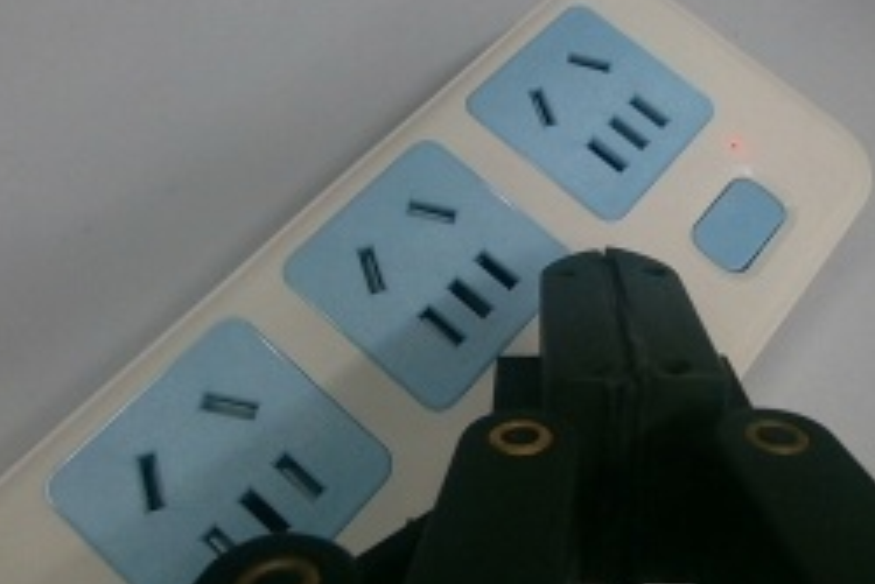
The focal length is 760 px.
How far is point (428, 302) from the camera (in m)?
0.118
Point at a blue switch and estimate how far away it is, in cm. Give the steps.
Pixel: (740, 225)
Edges: (712, 203), (764, 245)
Size in the image = sqrt((764 - 712)**2 + (245 - 203)**2) = 67 px
Actual size ~ 1.1 cm
Distance = focal length * actual size / size in the image = 760 * 1.1 / 67 = 12.5 cm
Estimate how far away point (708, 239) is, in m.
0.130
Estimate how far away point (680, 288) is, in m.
0.093
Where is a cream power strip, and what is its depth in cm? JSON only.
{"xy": [386, 319], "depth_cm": 11.5}
